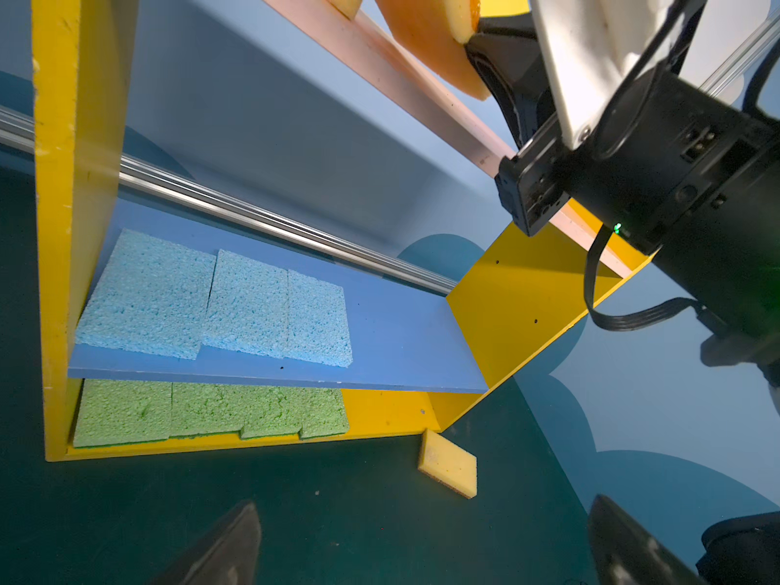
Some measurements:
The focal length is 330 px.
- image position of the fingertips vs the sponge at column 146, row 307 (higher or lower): lower
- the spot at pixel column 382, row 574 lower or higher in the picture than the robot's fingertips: lower
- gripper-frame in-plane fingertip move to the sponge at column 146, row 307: left 0.224 m / down 0.022 m
